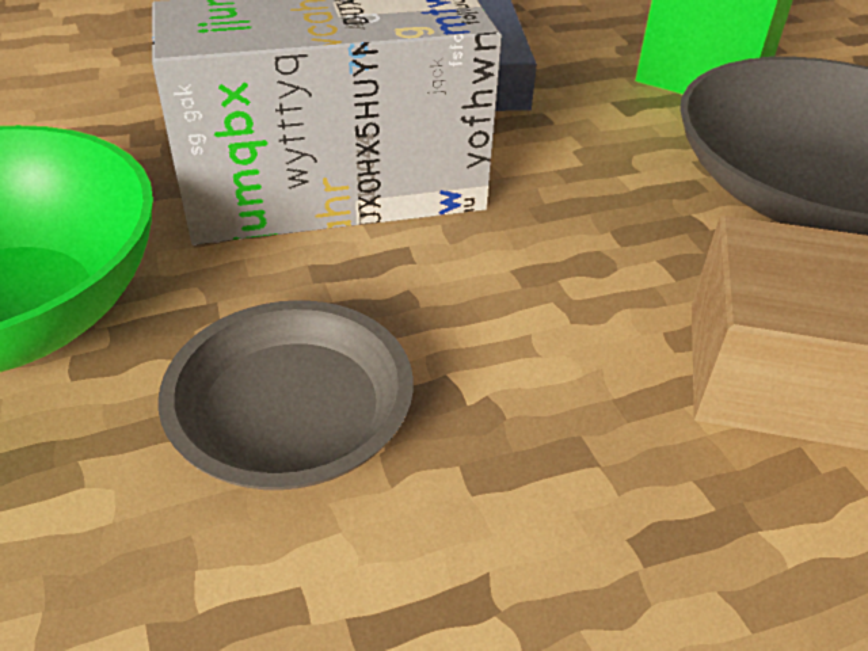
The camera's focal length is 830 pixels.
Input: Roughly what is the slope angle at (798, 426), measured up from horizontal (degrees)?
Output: 90°
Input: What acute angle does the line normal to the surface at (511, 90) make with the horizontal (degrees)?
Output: 0°
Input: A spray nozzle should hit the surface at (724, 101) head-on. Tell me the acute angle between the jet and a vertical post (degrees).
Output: 51°
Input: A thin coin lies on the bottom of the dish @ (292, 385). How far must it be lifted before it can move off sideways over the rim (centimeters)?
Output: 1 centimeter
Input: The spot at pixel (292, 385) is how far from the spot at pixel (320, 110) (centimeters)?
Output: 10 centimeters
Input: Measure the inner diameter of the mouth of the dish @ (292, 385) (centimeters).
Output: 6 centimeters
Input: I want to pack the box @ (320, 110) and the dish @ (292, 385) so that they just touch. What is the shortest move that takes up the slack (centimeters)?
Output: 5 centimeters
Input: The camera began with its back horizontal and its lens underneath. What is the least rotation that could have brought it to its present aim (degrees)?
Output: 47°
